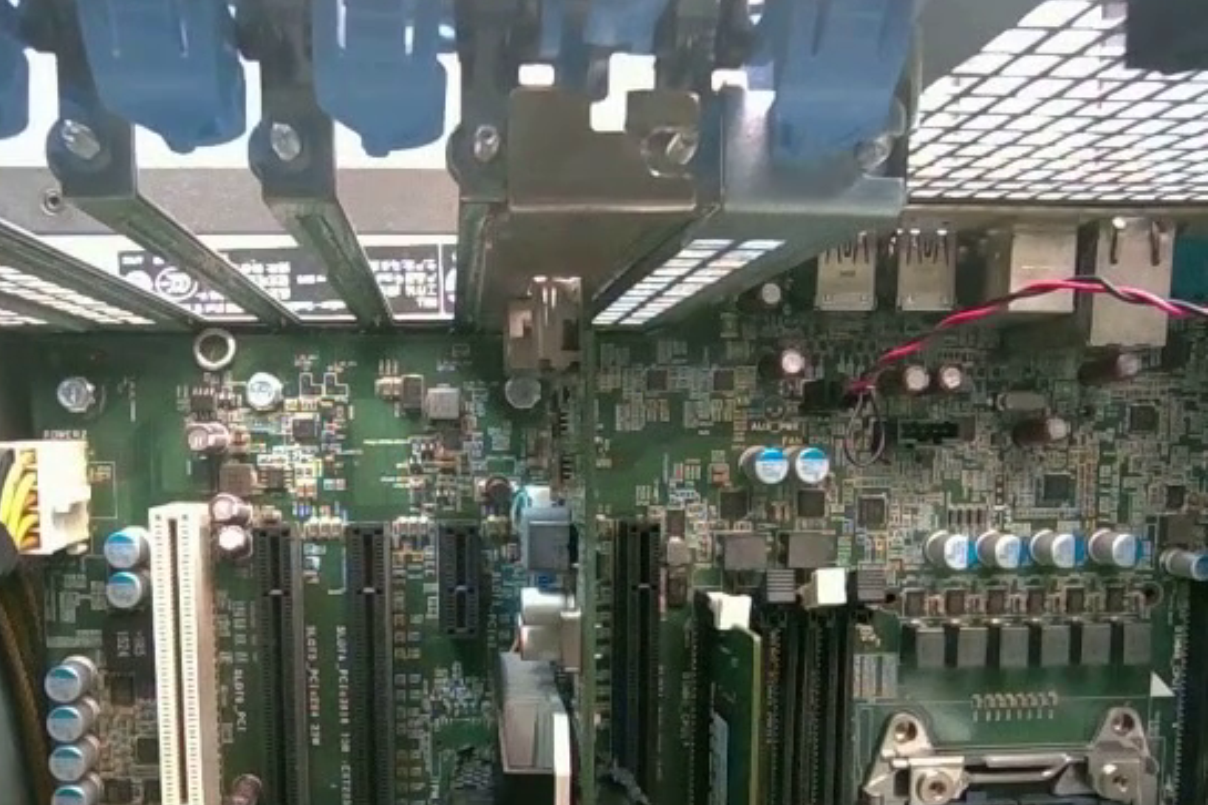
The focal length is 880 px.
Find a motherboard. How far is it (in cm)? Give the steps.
Position in the image: (885, 637)
Endpoints: (47, 575), (1188, 658)
Size in the image = √((1188 - 47)² + (658 - 575)²) = 1144 px
True size ≈ 27.7 cm
Depth = focal length · true size / size in the image = 880 · 27.7 / 1144 = 21.3 cm
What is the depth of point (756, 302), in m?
0.201
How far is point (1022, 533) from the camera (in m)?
0.210
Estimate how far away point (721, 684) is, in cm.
19.6
